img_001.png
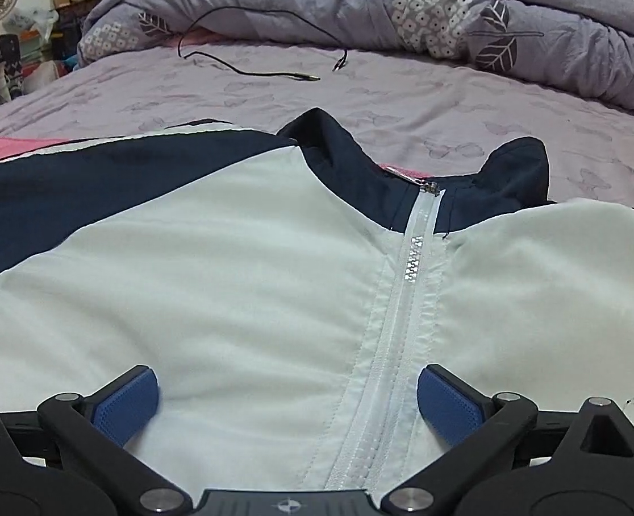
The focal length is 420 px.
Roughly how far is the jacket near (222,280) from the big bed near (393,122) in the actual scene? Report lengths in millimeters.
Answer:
292
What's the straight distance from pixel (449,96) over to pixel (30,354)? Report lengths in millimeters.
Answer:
489
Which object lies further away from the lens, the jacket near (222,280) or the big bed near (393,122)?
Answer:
big bed
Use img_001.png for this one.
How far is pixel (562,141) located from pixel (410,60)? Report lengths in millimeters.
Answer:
335
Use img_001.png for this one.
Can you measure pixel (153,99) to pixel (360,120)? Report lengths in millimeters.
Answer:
267
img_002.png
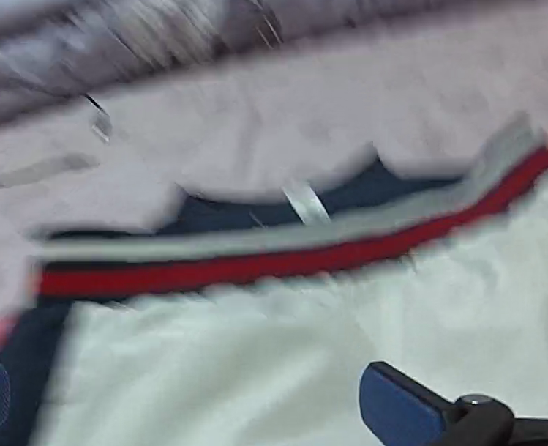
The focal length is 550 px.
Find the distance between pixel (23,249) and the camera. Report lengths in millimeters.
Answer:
433
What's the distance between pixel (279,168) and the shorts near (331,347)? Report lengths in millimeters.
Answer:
267
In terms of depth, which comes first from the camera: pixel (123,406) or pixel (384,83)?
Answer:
pixel (123,406)
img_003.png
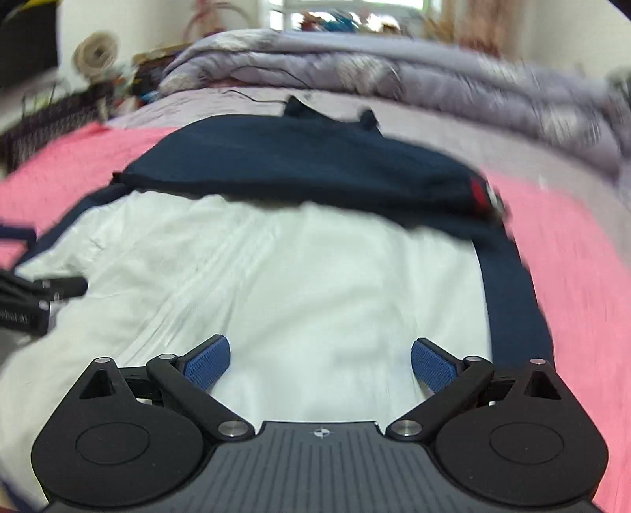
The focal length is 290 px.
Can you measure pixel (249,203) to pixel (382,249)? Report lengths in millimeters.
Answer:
134
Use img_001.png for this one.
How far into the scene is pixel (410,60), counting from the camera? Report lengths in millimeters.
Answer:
633
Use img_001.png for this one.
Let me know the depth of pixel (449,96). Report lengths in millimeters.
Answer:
469
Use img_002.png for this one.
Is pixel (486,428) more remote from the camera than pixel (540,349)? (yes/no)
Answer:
no
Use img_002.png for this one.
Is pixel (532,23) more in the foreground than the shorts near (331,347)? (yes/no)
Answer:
no
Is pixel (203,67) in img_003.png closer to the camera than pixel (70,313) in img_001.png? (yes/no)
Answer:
no
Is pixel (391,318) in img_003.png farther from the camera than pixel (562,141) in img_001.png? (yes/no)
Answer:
no
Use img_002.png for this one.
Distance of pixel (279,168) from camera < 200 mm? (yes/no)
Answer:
no
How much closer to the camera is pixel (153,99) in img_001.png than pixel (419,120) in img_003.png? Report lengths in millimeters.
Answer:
191
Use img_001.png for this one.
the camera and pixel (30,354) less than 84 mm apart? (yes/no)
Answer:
no
